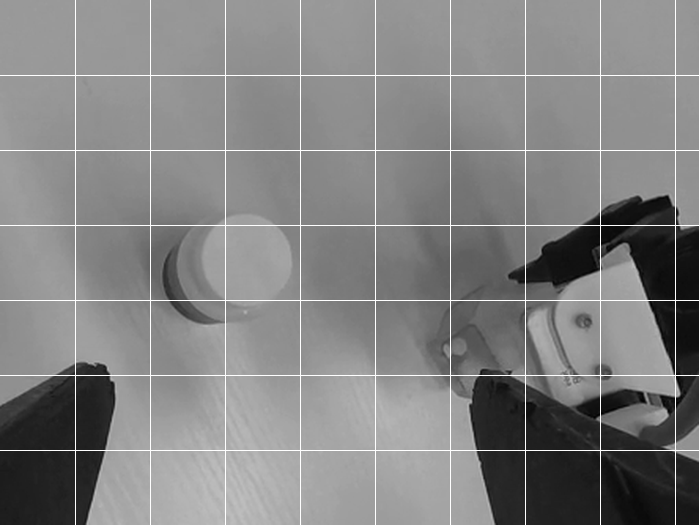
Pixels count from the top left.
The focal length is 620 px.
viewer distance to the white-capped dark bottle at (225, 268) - 24.7 cm
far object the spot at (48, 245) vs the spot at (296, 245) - The spot at (296, 245)
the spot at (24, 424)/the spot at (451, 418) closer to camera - The spot at (24, 424)
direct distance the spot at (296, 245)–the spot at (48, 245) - 13.1 cm
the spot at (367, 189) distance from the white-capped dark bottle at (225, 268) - 14.7 cm
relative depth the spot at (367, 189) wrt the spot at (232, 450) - 5.0 cm
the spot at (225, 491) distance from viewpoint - 32.0 cm
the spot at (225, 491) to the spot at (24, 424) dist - 24.4 cm
